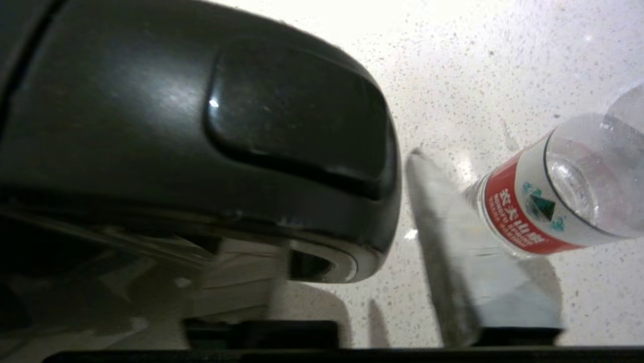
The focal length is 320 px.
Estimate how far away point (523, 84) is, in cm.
29.6
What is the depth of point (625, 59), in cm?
31.2
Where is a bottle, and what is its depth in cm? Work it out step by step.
Location: (557, 202)
Edges: (550, 132), (603, 243)
Size in the image = √((603 - 550)² + (243 - 132)²) = 123 px
True size ≈ 5.6 cm
Distance = focal length · true size / size in the image = 320 · 5.6 / 123 = 14.6 cm
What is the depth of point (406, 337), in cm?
22.0
